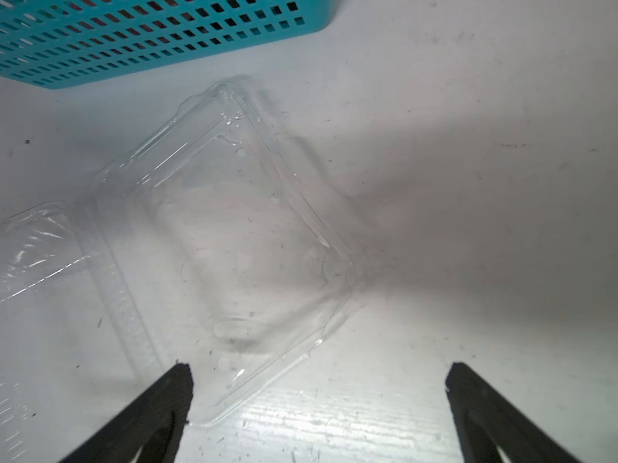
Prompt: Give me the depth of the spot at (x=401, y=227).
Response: Around 16.1 cm.

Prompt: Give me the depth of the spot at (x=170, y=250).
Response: Around 20.9 cm.

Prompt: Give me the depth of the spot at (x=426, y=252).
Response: Around 15.5 cm.

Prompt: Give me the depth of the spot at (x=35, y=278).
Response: Around 24.9 cm.

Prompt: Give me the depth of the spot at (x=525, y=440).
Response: Around 6.0 cm.

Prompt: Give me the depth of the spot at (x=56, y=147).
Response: Around 25.8 cm.

